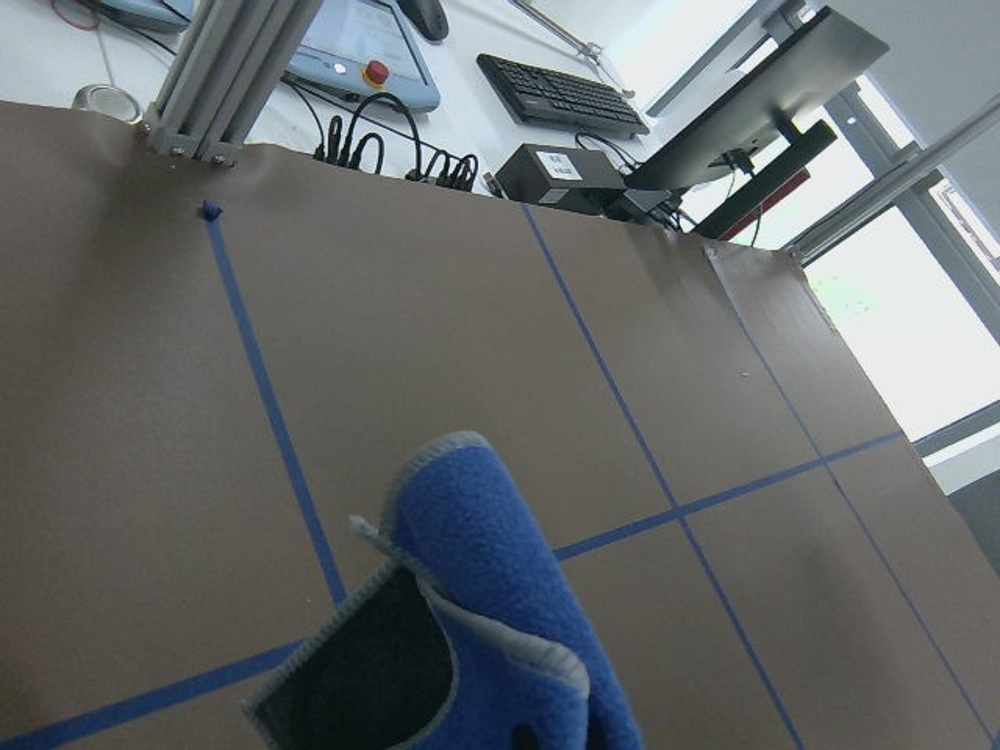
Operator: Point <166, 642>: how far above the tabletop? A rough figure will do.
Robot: around 0 millimeters
